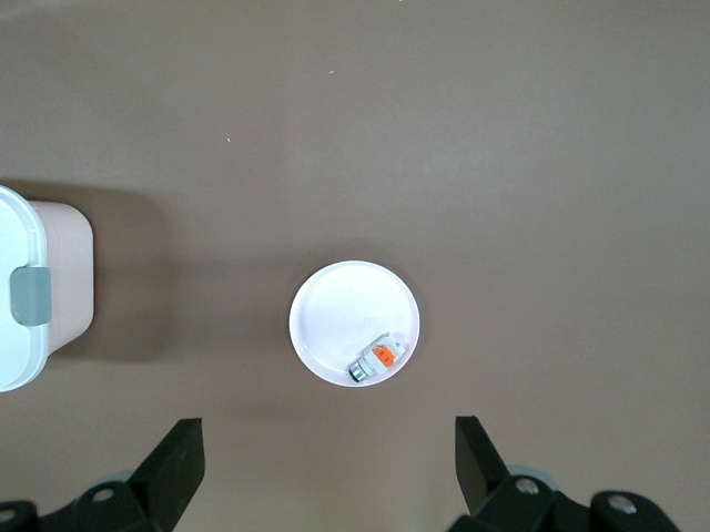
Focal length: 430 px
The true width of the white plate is 7 inches.
